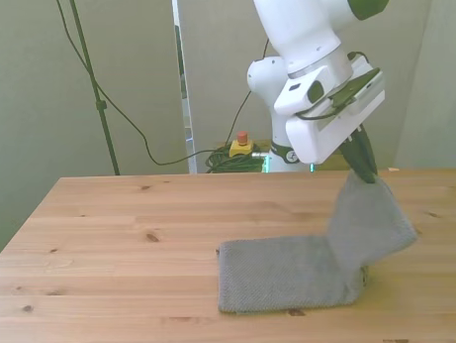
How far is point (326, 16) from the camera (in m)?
0.532
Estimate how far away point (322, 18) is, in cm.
52.4
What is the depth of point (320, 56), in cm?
53.3
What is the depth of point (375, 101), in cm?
62.6
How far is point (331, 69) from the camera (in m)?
0.540
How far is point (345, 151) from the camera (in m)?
0.620
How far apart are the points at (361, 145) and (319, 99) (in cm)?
12.8
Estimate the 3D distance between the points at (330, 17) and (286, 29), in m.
0.097
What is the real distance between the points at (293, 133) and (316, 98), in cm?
5.7
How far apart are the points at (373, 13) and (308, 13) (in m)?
0.122
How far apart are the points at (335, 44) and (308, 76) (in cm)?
5.7
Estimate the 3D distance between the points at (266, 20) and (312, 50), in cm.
7.4
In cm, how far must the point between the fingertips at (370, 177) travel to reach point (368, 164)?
3.1
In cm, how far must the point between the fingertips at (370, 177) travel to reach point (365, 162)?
3.8
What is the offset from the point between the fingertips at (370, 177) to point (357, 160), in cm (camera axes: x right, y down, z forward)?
-3.1, -2.6, -3.1
